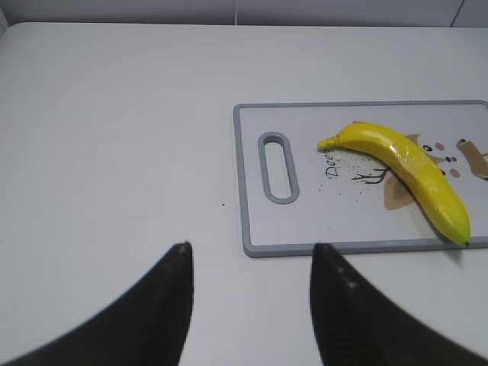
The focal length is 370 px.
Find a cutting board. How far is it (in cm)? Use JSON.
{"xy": [345, 200], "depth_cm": 42.6}
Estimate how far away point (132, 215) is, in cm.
41.1
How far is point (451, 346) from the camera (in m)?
0.068
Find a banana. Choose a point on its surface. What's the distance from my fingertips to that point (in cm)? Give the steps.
Where the fingertips would meet: pixel (253, 273), depth ≈ 12.0 cm
Banana: pixel (377, 140), depth ≈ 44.9 cm
Forward = object depth - fingertip depth = 44.9 - 12.0 = 32.9 cm
Right of the fingertips ≈ 15.4 cm
Down from the fingertips ≈ -7.0 cm
Total distance = √(forward² + right² + down²) = √(32.9² + 15.4² + (-7.0)²) = 37.0 cm
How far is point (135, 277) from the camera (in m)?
0.093
